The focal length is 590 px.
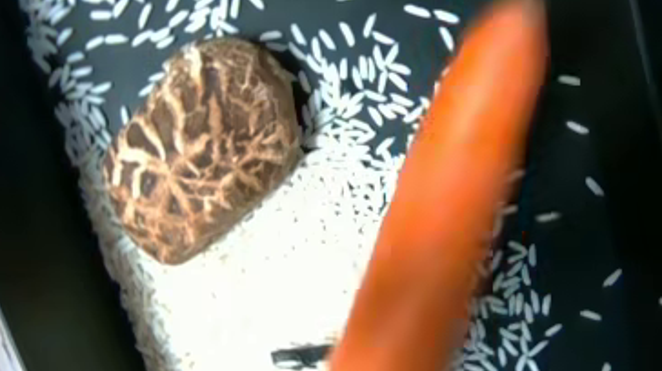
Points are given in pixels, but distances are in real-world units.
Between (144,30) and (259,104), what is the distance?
0.042 m

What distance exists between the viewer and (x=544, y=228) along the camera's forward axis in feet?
0.551

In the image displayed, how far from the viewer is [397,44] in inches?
6.65

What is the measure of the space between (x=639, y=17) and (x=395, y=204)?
0.283 ft

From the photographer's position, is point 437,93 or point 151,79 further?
point 151,79

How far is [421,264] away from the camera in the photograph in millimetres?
145

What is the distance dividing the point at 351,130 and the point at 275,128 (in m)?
0.022

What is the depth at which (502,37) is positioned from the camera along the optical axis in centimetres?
14.8

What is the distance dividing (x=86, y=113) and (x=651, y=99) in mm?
162

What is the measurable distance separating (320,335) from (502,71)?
9.2cm

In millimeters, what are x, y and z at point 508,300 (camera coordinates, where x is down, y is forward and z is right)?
(34, 170, 53)

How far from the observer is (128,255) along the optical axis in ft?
0.597

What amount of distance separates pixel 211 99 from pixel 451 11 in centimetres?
7.0

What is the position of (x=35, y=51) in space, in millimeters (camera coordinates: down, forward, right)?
(-38, 180, -84)

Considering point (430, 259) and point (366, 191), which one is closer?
point (430, 259)

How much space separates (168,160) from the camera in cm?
16.4

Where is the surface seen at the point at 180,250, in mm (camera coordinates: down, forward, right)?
(18, 169, -42)

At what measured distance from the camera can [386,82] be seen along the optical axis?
17.0cm

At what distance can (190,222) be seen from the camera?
0.165 meters

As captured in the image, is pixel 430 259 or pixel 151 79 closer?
pixel 430 259

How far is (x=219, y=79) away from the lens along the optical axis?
0.531 feet
